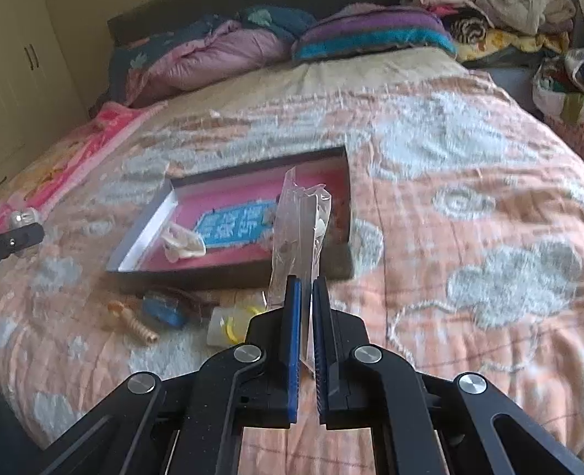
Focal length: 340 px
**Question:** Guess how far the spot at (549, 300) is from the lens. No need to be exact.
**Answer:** 24cm

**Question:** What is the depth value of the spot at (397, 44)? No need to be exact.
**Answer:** 107cm

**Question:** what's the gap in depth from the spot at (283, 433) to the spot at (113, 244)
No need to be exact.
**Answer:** 27cm

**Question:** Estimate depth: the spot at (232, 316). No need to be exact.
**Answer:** 30cm

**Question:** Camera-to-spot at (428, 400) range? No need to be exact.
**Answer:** 7cm

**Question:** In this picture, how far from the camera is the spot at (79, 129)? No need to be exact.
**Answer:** 153cm

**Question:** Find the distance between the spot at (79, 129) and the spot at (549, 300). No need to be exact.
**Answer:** 201cm

